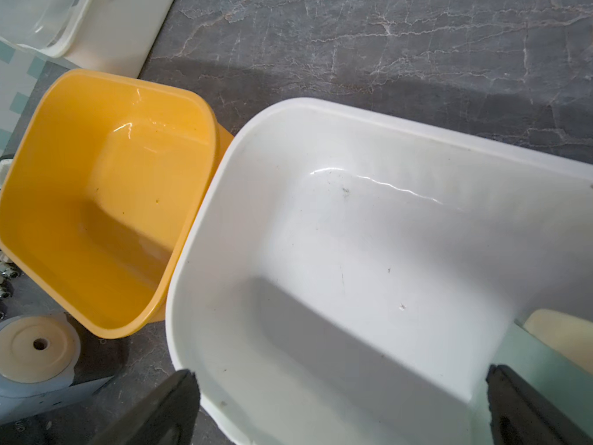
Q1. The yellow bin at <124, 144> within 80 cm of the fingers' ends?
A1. Yes

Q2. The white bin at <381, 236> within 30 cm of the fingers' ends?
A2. Yes

